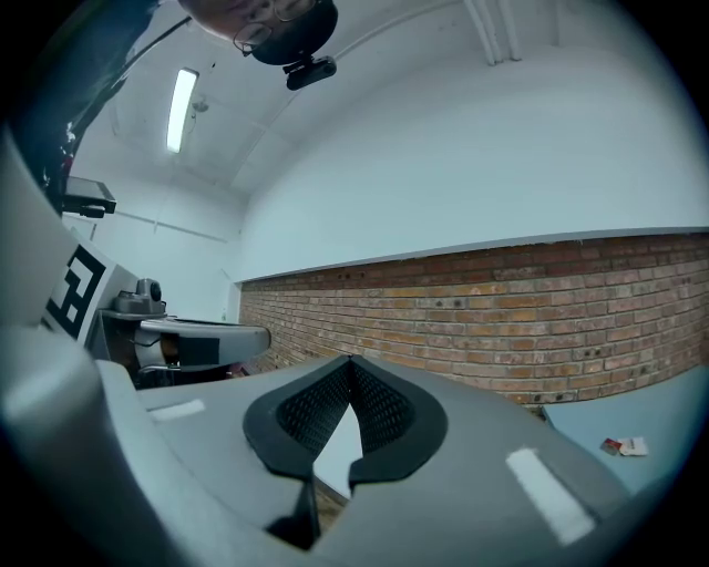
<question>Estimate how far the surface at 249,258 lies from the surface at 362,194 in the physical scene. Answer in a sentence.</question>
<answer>Measured point to point, the surface at 362,194 and the surface at 249,258 are 184.1 centimeters apart.</answer>
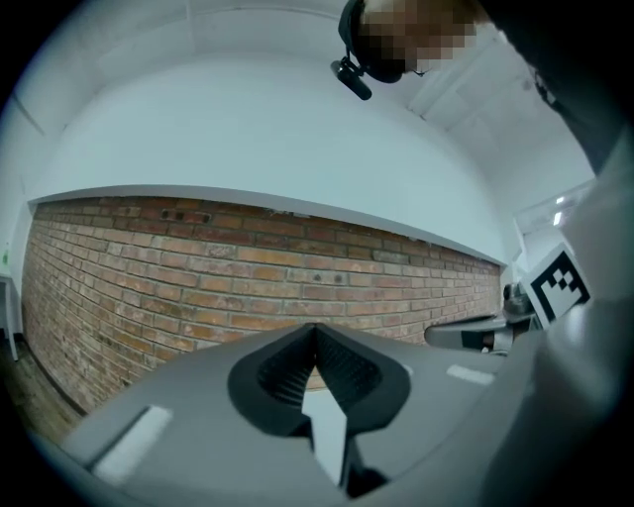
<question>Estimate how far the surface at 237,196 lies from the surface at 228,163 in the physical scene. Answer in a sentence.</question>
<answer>Measured point to point, the surface at 228,163 and the surface at 237,196 are 11.4 centimeters apart.</answer>
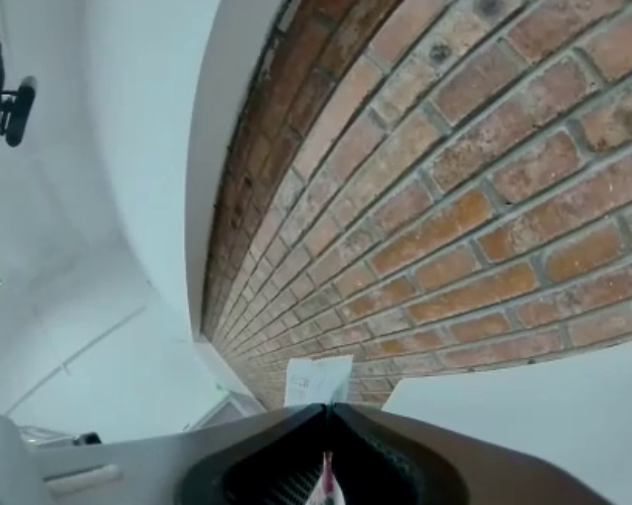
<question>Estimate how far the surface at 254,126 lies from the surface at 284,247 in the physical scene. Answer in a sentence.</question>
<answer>Measured point to point, the surface at 284,247 and the surface at 254,126 are 28.5 centimeters apart.</answer>
